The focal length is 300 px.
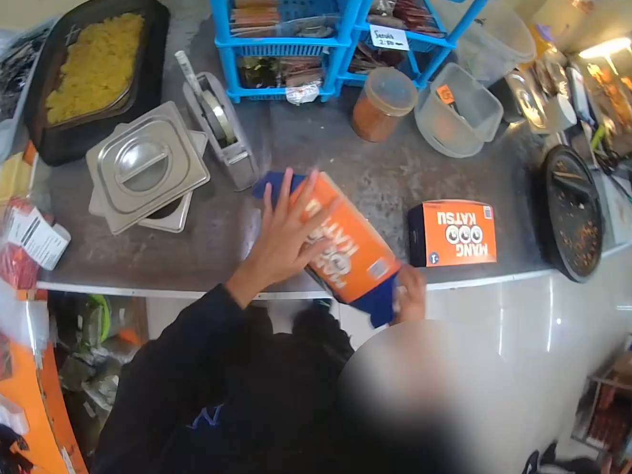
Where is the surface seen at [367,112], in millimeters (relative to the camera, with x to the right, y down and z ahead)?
(107, -243, 537)

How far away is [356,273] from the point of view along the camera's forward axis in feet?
1.306

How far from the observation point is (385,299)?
386mm

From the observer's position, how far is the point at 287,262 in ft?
1.317

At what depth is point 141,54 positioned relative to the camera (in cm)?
45.9

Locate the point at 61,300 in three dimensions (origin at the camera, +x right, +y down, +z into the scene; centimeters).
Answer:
(-90.6, 23.8, 74.8)

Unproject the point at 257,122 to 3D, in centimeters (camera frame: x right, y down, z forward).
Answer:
(-10.6, -21.8, 52.2)

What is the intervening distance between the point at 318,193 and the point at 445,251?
0.835 feet

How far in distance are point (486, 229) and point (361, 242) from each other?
11.62 inches

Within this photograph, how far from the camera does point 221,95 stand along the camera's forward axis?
42.9cm

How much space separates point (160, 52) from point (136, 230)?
1.361 feet

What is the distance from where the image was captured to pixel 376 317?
1.376ft

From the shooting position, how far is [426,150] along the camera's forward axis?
0.575 metres

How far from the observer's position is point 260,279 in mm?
390

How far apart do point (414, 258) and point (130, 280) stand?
0.519 meters

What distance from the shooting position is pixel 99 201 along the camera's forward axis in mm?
368

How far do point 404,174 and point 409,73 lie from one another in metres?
0.242

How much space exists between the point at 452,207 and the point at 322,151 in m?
0.263
